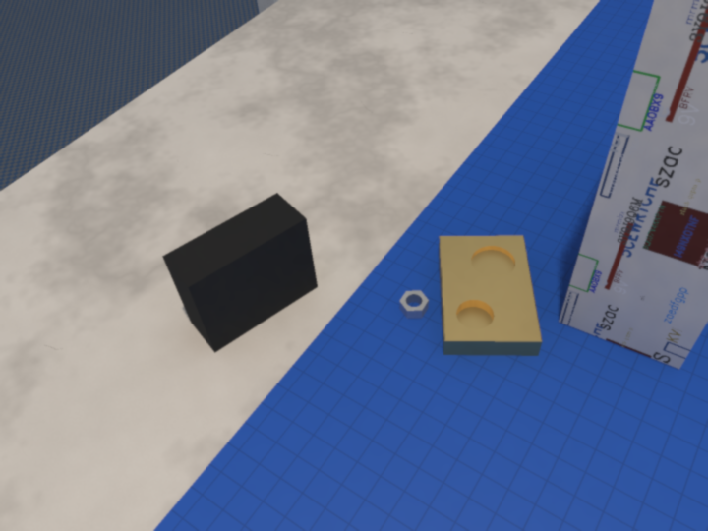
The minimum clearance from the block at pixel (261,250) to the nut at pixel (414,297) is 2 inches.
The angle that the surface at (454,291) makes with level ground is 0 deg.
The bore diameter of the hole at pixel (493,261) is 1 inch.
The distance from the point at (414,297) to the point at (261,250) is 3 inches.
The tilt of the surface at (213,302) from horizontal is 90 deg.
